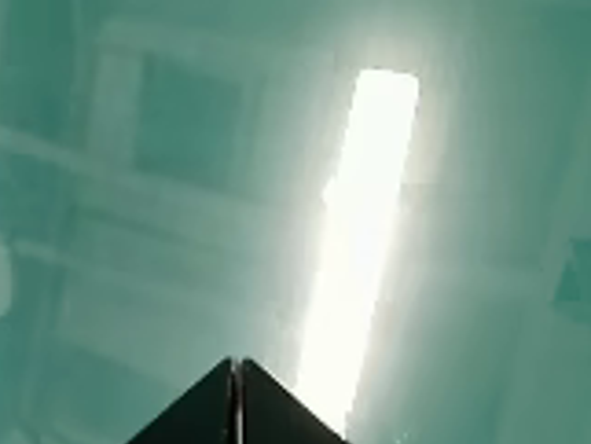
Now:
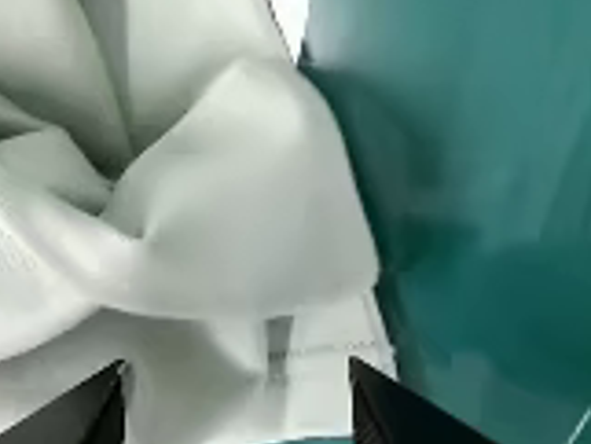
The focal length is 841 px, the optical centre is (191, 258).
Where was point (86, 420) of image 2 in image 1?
on the gripper
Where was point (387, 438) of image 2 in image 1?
on the gripper
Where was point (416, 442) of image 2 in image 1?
on the gripper
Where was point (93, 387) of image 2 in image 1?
on the gripper
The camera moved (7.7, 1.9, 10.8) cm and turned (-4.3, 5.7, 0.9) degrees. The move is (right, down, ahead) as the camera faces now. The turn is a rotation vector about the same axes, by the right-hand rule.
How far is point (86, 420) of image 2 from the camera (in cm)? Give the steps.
Match in image 1: it moves with the camera, so can't triangulate
Estimated depth ≈ 13.4 cm
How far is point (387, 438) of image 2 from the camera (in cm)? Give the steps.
Match in image 1: it moves with the camera, so can't triangulate
Estimated depth ≈ 14.4 cm
